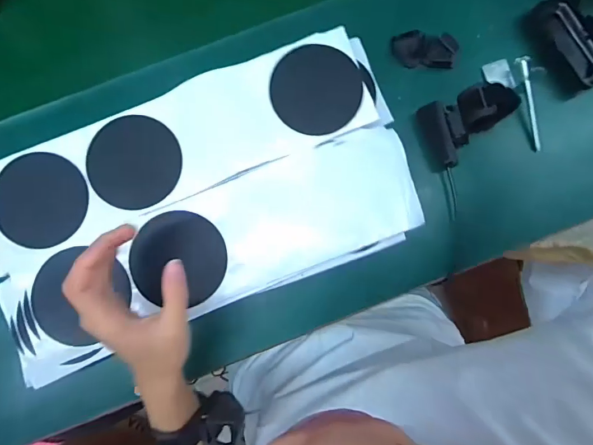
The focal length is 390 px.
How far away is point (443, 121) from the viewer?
1.336ft

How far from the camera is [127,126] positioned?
39.5cm

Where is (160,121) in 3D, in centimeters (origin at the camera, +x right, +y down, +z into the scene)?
(-13.5, -10.1, 39.2)

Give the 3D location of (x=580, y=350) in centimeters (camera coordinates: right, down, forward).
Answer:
(14.3, 6.5, 19.2)

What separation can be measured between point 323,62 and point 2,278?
395 millimetres

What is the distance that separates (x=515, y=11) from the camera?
1.471ft

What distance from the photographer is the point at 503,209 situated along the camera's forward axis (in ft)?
1.51

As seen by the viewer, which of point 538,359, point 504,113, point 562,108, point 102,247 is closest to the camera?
point 538,359

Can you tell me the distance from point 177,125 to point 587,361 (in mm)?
372

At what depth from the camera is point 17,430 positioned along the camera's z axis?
506 mm

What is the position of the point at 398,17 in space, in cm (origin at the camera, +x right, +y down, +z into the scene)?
(11.5, -23.2, 43.7)

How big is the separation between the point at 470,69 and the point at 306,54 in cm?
19.1

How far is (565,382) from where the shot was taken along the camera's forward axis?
0.19m

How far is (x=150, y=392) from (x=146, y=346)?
70mm

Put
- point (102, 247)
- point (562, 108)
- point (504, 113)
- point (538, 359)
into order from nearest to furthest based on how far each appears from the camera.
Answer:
point (538, 359) → point (102, 247) → point (504, 113) → point (562, 108)

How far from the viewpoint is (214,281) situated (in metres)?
0.39

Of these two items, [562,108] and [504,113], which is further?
[562,108]

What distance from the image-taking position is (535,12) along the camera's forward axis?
0.43 meters

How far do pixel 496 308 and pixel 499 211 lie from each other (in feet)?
1.22

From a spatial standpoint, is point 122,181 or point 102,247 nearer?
point 102,247

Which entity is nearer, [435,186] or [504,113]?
[504,113]

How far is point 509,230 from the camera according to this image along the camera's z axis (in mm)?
463

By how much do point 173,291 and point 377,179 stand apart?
0.733 feet
